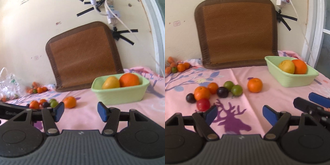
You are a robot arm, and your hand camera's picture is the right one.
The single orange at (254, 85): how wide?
approximately 0.041 m

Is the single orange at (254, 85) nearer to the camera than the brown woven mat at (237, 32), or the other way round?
the single orange

